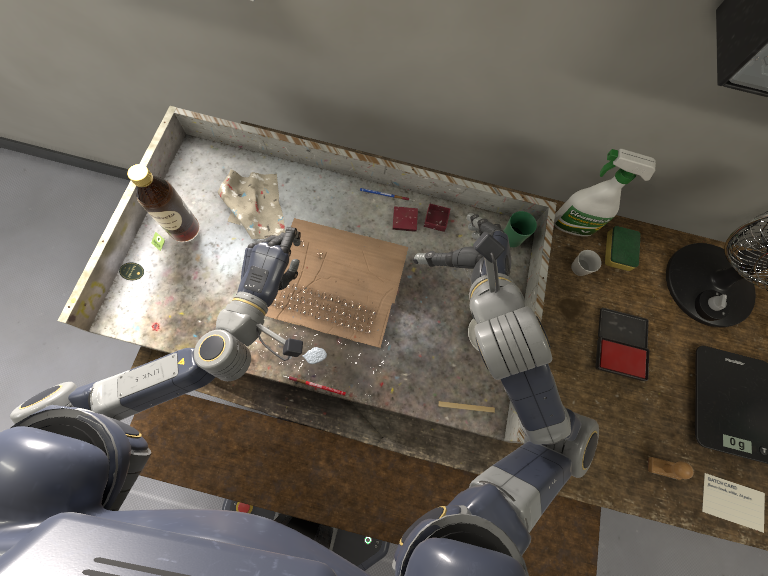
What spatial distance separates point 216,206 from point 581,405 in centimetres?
91.2

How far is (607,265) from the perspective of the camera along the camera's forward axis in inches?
40.04

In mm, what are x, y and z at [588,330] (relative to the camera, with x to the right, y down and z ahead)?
(462, 96, 965)

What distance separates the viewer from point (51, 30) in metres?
1.097

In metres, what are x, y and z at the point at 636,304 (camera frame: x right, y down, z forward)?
(0.587, 0.038, 0.993)

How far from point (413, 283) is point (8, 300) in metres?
1.628

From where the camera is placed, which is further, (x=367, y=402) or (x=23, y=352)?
(x=23, y=352)

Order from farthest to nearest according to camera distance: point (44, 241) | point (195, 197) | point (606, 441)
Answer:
point (44, 241)
point (195, 197)
point (606, 441)

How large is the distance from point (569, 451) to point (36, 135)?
6.864 feet

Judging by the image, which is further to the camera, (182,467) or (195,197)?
(182,467)

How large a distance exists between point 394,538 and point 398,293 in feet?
2.067

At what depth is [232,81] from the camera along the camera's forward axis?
1108mm

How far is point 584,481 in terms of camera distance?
2.825 ft

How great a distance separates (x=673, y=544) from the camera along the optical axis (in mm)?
1488

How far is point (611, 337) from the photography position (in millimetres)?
960

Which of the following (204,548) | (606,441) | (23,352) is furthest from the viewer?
(23,352)

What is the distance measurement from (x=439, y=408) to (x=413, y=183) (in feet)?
1.640

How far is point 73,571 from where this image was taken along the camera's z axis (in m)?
0.212

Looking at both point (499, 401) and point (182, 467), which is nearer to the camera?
point (499, 401)

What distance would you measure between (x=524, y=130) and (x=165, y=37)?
888 millimetres

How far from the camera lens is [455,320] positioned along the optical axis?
916 mm

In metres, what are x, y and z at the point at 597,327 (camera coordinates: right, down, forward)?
(0.484, 0.090, 0.969)

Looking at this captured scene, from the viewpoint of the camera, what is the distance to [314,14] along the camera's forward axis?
0.867 m
